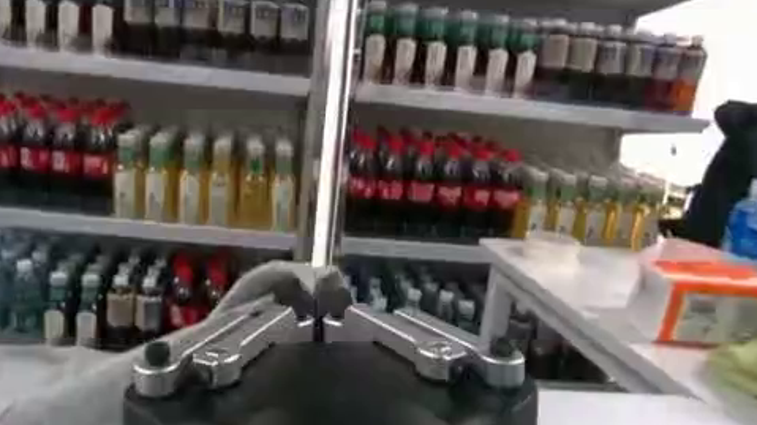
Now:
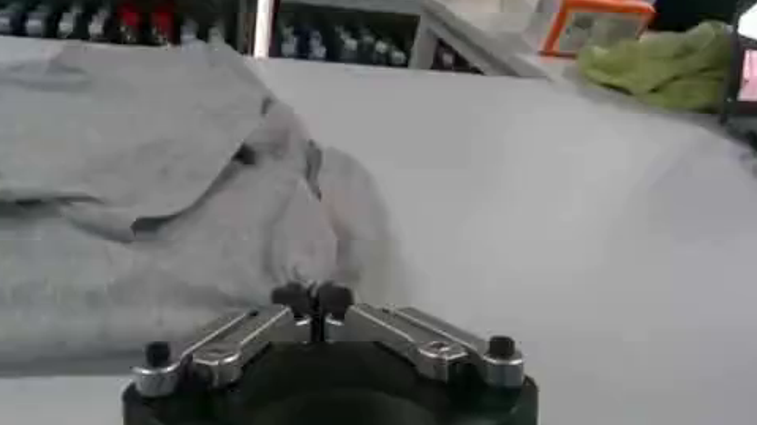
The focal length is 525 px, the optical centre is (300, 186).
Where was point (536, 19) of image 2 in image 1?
[639, 297]
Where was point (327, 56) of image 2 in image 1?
[389, 306]
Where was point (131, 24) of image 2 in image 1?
[185, 277]
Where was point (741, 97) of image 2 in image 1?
out of view
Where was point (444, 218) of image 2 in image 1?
out of view
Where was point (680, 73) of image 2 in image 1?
out of view
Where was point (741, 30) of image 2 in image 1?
out of view
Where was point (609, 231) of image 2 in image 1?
out of view
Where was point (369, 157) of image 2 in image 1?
out of view
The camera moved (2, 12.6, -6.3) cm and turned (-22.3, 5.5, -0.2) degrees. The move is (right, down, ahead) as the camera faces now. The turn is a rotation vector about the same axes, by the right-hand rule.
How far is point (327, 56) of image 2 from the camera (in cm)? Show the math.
Same point in image 1: (389, 306)
Lens distortion: small
With the camera's turn undone = (389, 306) rotated by (22.3, -5.5, 0.2) degrees = (336, 99)
Disparity in y = 99 - 56 = 43 px
Pixels from centre = 99 - 186 = -87 px
Depth = (focal length * move down - pixels from centre * move ahead) / disparity = (525 * 12.6 - (-87) * (-6.3)) / 43 = (6615 - 548.1) / 43 = 6066.9 / 43 = 141.1 cm
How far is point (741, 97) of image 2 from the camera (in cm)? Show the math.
Same point in image 1: out of view, so can't triangulate
Depth ≈ 59.3 cm
